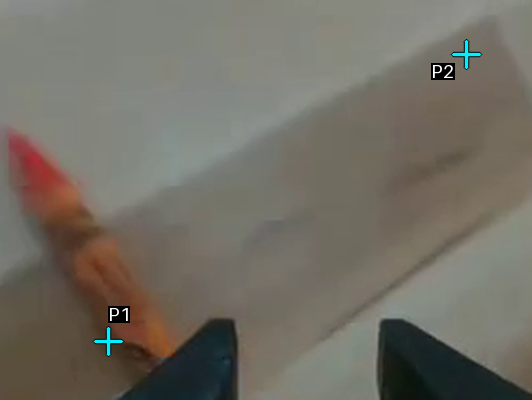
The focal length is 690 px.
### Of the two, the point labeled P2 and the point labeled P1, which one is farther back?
point labeled P2

